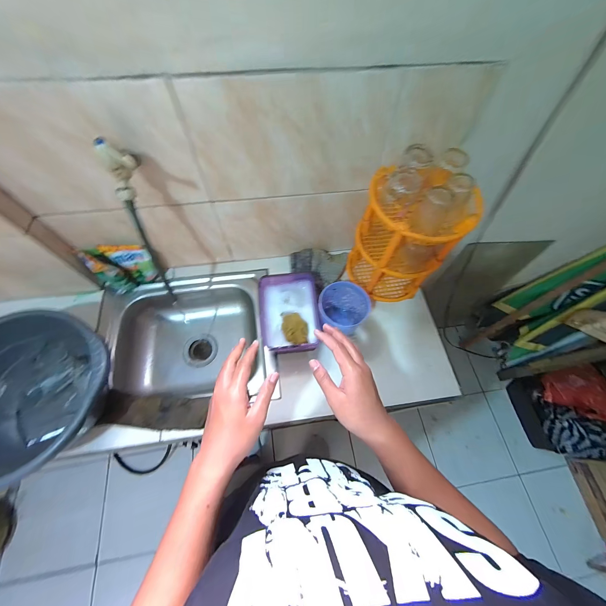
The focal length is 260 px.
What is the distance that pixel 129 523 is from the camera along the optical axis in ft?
4.08

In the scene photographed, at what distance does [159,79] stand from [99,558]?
5.867ft

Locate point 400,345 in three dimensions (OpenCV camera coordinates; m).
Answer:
(0.277, 0.120, 0.750)

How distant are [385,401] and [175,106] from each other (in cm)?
81.8

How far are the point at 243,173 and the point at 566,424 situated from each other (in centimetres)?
180.1

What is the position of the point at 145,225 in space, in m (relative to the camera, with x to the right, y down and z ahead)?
(-0.401, -0.198, 0.671)

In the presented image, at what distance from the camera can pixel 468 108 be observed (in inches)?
20.63

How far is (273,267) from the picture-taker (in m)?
0.84

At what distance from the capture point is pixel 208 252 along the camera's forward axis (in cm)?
80.6

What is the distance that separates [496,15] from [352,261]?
22.11 inches

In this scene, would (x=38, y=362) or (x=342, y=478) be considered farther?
(x=38, y=362)

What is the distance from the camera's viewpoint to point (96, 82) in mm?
416

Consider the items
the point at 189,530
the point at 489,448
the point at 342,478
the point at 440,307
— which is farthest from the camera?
the point at 489,448

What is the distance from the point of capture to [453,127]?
0.55 metres

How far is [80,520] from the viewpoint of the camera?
1.35 m

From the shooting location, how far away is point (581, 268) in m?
1.18

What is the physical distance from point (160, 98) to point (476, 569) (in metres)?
0.71

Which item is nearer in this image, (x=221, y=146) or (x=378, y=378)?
(x=221, y=146)

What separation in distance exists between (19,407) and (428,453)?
1.61m

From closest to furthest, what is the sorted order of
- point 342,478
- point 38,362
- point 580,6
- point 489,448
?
point 342,478 → point 580,6 → point 38,362 → point 489,448

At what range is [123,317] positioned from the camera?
79.4 cm

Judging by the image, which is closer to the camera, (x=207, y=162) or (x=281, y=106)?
(x=281, y=106)

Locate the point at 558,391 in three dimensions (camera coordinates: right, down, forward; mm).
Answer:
(1265, 439, 1301)
